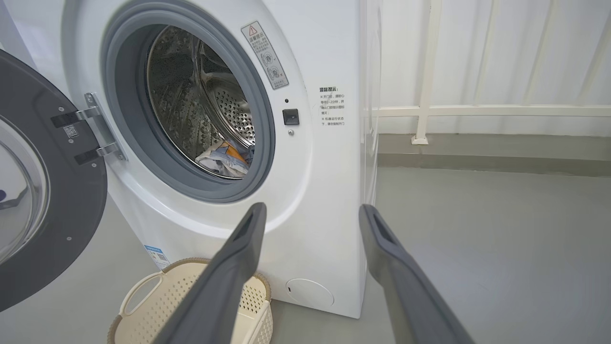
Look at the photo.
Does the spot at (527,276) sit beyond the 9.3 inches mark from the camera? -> yes
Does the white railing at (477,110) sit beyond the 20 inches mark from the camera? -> yes
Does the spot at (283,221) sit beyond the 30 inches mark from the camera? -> no
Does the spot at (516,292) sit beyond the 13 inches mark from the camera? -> yes
